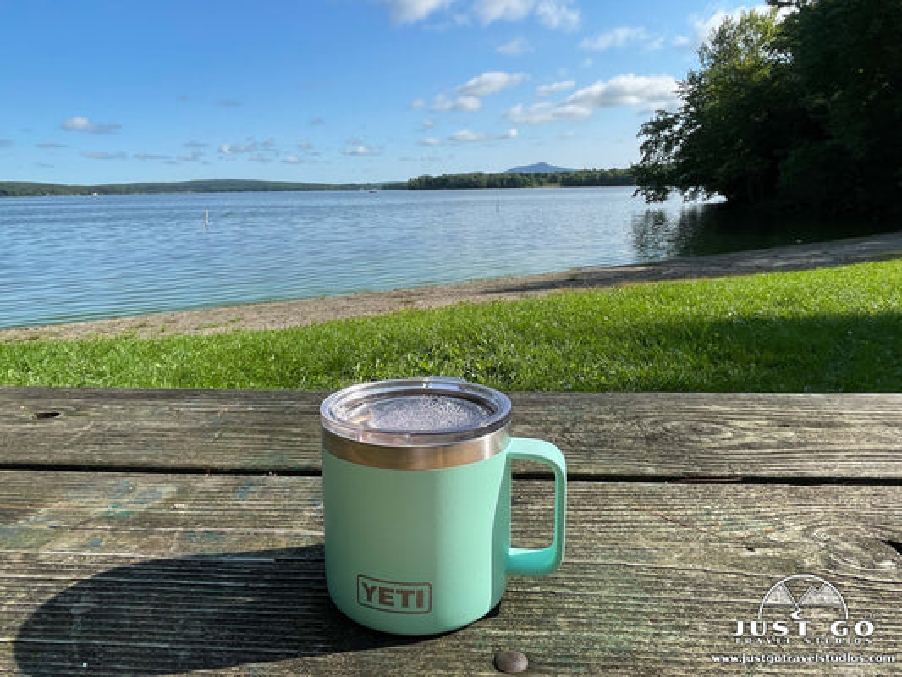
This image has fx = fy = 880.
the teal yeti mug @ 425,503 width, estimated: 12.8 cm
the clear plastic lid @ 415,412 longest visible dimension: 9.8 cm
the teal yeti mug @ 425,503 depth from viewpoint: 44.5 cm
